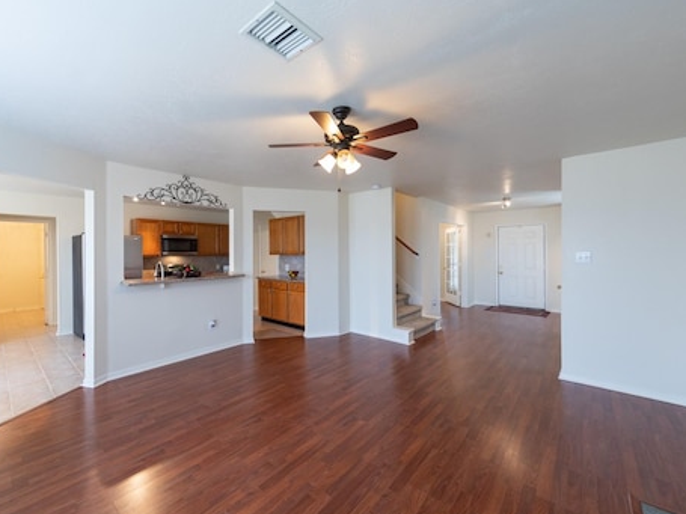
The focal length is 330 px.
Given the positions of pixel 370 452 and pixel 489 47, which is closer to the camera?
pixel 489 47

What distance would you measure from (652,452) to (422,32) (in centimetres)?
315

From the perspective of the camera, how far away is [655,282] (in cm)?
358

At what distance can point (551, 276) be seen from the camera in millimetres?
8091

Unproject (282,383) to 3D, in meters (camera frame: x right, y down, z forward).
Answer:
(-0.69, 1.35, 3.47)

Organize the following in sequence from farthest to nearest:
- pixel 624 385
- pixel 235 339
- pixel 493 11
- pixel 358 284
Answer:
pixel 358 284
pixel 235 339
pixel 624 385
pixel 493 11

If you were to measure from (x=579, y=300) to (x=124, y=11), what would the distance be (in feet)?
14.8

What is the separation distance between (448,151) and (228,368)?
11.3 ft

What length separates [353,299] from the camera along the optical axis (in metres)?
5.78

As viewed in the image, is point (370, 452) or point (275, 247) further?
point (275, 247)

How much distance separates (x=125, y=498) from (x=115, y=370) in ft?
6.86

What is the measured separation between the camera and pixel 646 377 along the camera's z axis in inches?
143

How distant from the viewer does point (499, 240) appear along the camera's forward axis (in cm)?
867

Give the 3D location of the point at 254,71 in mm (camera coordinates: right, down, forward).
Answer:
(-515, -1026, 1764)

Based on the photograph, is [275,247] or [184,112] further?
[275,247]

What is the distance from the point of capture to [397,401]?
320cm

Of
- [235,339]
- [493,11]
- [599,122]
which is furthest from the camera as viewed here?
[235,339]

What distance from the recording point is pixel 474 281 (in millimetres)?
8935

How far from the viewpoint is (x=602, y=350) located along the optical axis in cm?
381

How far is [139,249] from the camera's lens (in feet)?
14.5

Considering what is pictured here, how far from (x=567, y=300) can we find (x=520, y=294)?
473cm

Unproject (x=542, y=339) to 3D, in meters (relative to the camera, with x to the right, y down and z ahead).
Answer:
(2.96, 1.28, 5.64)

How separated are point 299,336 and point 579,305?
144 inches
